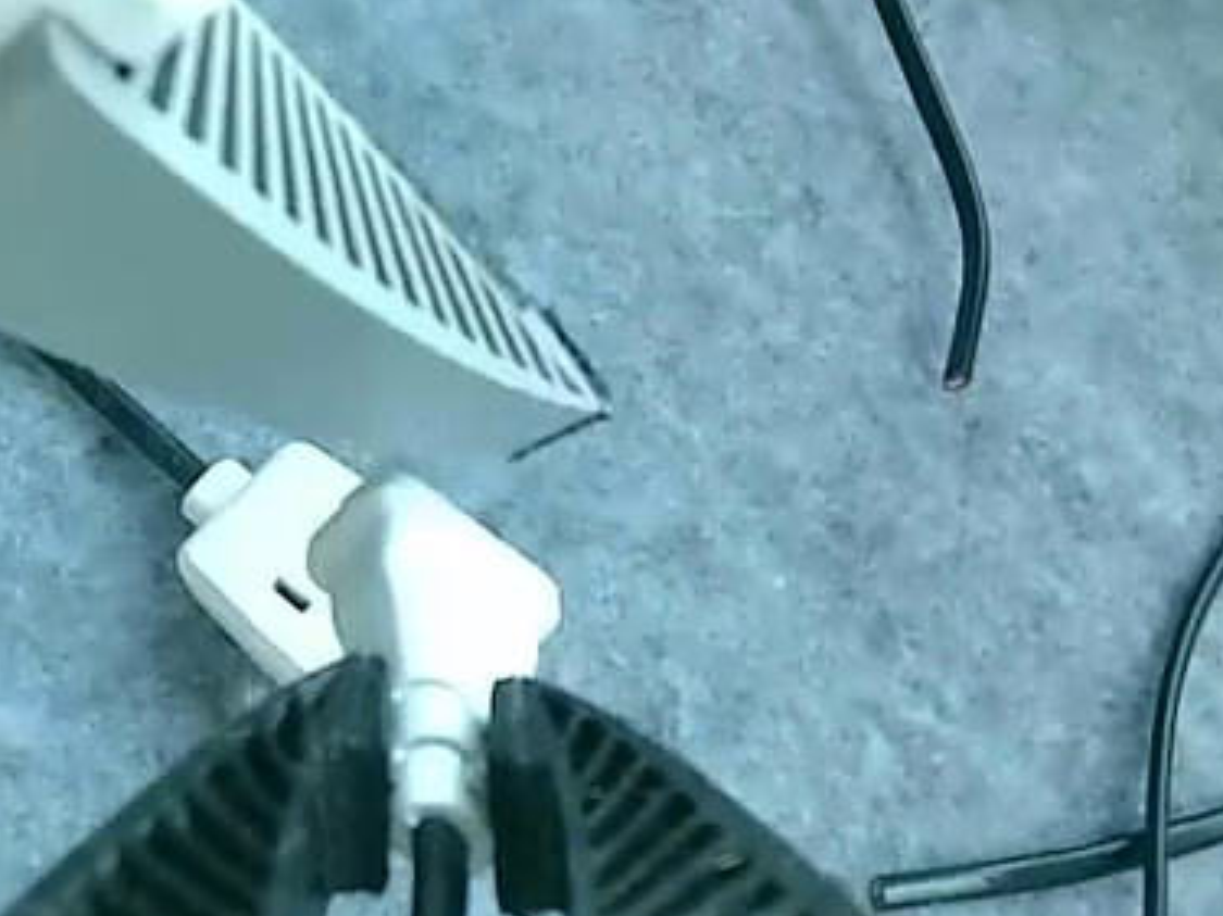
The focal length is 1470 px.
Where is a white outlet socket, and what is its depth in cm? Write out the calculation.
Position in the image: (259, 555)
Endpoints: (252, 660), (275, 456)
Apparent span = √((275 − 252)² + (660 − 456)²) = 205 px
Real span ≈ 3.0 cm
Distance from the camera = focal length × real span / apparent span = 1470 × 3.0 / 205 = 21.5 cm
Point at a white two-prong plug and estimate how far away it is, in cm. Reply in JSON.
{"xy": [441, 581], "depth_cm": 13.7}
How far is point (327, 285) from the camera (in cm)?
10.4
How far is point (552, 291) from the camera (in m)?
0.253
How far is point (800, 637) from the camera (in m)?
0.237
